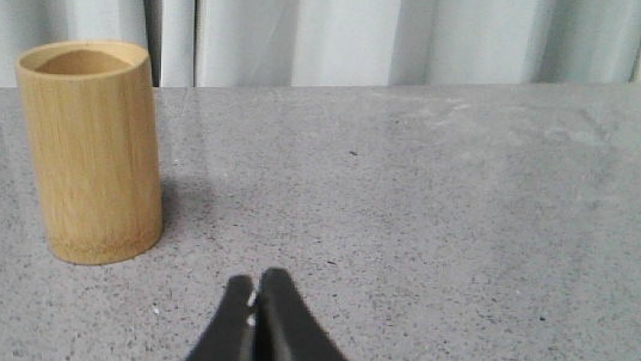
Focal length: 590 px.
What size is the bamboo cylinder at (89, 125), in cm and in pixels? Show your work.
Real size ~ 14.5 cm
Edge pixels: (81, 42), (103, 264)
Apparent size = sqrt((103 - 81)**2 + (264 - 42)**2) = 223 px
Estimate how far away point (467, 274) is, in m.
0.378
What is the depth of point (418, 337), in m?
0.325
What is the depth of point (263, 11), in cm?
69.7
